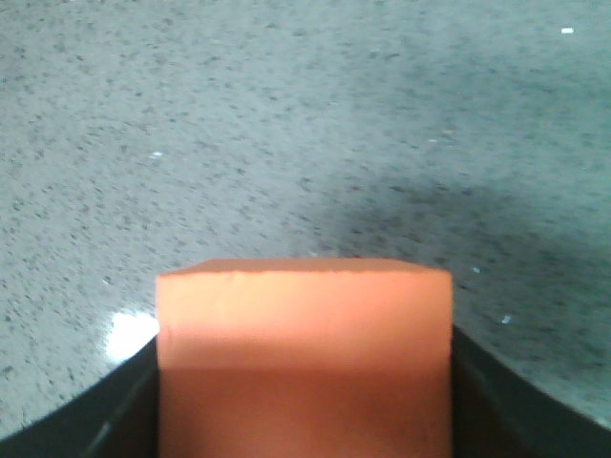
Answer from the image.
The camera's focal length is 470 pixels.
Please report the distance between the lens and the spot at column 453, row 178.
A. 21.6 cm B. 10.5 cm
A.
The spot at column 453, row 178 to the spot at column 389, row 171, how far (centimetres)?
2.9 cm
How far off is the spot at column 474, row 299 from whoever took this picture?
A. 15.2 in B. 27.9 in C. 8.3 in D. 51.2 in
C.
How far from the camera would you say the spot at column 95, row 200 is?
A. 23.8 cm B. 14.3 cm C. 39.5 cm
A.
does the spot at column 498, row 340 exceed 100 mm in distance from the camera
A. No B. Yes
B.
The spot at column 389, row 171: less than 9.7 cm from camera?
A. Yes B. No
B.
